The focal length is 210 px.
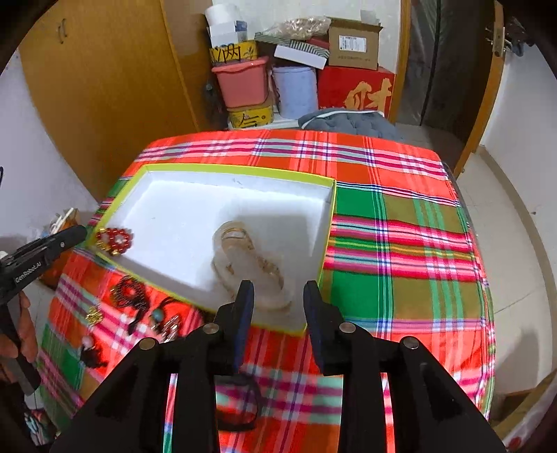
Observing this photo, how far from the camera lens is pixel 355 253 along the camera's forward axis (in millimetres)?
198

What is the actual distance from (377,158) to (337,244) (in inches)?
6.46

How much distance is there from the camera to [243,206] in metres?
0.240

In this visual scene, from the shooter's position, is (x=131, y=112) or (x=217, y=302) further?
(x=131, y=112)

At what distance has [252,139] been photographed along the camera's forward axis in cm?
32.1

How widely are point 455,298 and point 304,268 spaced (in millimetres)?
163

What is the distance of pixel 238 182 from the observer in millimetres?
250

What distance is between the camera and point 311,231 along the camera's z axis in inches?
8.40

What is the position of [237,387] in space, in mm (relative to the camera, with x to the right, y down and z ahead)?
(-31, 123, 138)

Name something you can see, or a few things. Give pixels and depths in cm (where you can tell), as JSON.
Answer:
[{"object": "clear hair clip", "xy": [243, 258]}, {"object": "white box", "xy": [216, 208], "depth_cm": 24.2}]

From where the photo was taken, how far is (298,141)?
1.005 ft

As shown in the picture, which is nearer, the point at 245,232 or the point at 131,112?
the point at 245,232

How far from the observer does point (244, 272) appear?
0.159 m

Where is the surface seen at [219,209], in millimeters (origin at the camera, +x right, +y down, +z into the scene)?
(-66, -28, 241)

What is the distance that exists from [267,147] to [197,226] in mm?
161

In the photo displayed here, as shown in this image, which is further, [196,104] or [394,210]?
[196,104]

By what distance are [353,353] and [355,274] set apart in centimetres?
13.1

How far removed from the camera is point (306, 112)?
2.848 feet
